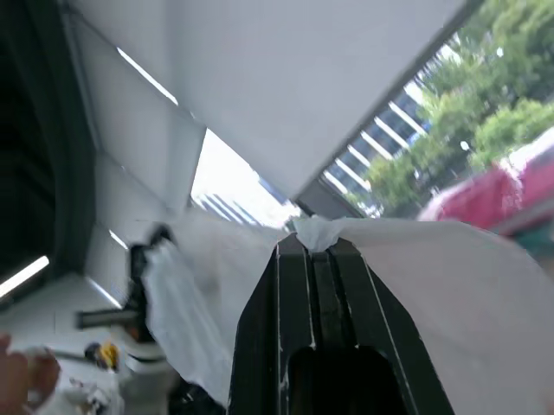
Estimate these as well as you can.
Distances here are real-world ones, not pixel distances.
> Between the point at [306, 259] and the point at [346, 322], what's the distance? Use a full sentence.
The straight-line distance between the point at [306, 259] and the point at [346, 322] is 1.9 centimeters.
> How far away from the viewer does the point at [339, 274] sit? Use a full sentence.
Relative to the camera, the point at [339, 274] sits at a depth of 7.3 centimeters.
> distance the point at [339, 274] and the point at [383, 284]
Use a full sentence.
The straight-line distance between the point at [339, 274] and the point at [383, 284] is 0.9 centimeters.
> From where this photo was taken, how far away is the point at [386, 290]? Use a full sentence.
From the look of it, the point at [386, 290] is 7.1 centimeters from the camera.
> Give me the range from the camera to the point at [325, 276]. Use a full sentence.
The range from the camera to the point at [325, 276] is 7.5 centimeters.
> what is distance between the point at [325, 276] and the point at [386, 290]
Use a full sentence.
As the crow flies, the point at [325, 276] to the point at [386, 290] is 1.3 centimeters.
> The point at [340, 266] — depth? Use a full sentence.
From the viewpoint of this photo, the point at [340, 266] is 7.5 centimeters away.
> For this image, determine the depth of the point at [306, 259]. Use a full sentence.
Seen from the camera, the point at [306, 259] lies at a depth of 8.0 centimeters.
